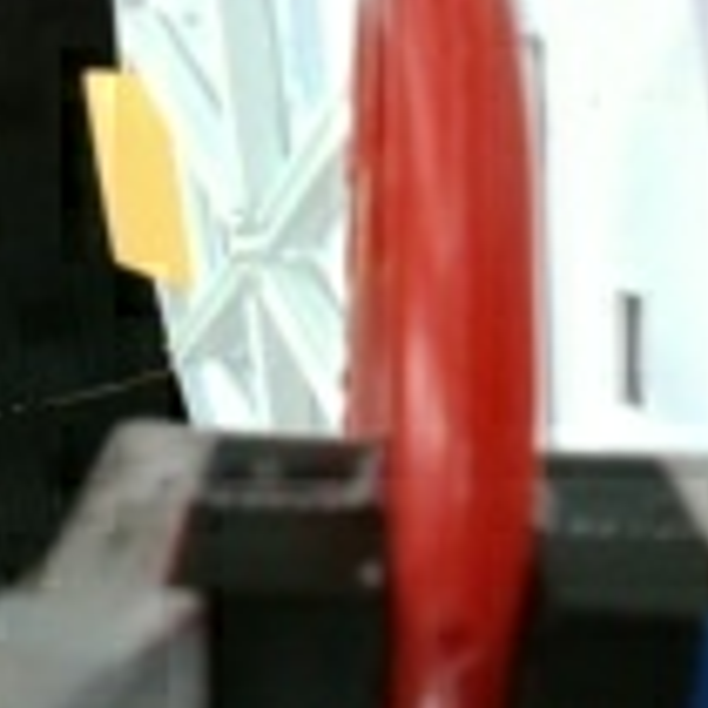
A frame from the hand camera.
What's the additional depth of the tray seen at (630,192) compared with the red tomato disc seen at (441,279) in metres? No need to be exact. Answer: 0.08 m
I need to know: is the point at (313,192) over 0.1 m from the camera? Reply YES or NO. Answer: YES
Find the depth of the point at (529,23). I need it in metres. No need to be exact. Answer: 0.14 m
